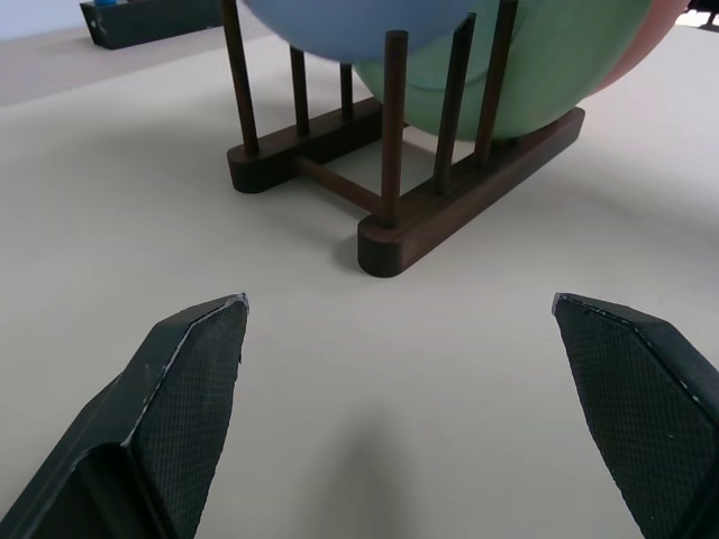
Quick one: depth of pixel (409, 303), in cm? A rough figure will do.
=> 19 centimeters
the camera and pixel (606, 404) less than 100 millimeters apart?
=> Yes
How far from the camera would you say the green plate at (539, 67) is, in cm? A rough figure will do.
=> 21 centimeters
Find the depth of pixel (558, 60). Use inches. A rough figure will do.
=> 8 inches
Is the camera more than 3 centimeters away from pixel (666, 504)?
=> Yes
